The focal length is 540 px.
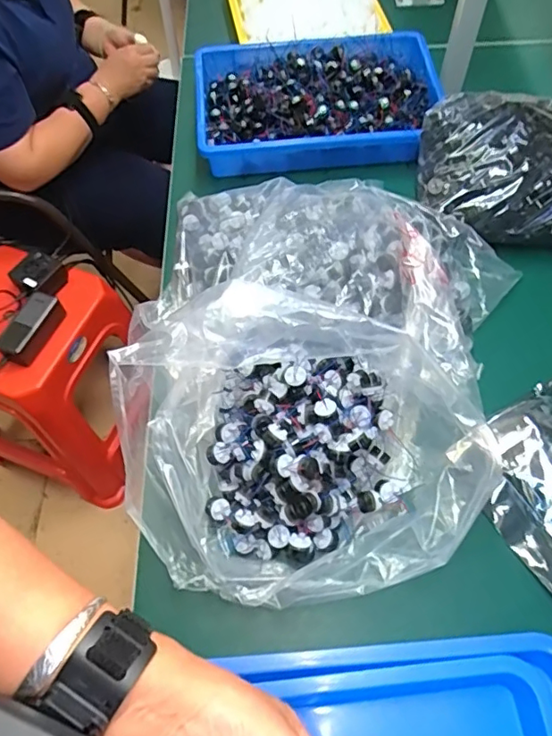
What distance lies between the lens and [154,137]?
4.308 feet

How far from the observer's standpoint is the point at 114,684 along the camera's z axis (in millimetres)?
269

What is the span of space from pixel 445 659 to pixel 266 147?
677 mm

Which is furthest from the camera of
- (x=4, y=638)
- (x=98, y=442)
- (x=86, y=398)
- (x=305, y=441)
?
(x=86, y=398)

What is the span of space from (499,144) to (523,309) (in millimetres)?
237

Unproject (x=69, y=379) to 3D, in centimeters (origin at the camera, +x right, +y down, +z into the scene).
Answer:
(-39.8, 2.1, 104.4)

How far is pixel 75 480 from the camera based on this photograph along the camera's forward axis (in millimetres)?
1287

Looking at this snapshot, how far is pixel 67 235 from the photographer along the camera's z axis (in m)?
1.124

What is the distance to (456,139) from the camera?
2.370 ft

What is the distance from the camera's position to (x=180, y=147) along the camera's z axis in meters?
0.866

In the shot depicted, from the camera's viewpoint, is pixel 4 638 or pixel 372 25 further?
pixel 372 25

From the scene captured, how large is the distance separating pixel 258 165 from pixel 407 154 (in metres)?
0.223

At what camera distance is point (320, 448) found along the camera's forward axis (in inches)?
21.05

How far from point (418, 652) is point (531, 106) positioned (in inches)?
26.92

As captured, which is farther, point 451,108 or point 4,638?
point 451,108

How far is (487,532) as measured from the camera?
553 mm

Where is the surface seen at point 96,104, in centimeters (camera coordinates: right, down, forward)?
(-34.5, -50.6, 104.2)

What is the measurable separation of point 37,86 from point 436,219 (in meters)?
0.758

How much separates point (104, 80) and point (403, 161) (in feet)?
2.131

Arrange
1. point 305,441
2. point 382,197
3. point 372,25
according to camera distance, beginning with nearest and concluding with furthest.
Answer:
point 305,441 → point 382,197 → point 372,25

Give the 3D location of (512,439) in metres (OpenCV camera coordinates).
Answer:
(0.245, 0.074, 0.562)

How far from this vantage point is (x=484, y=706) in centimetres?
47.8

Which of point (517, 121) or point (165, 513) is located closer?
point (165, 513)
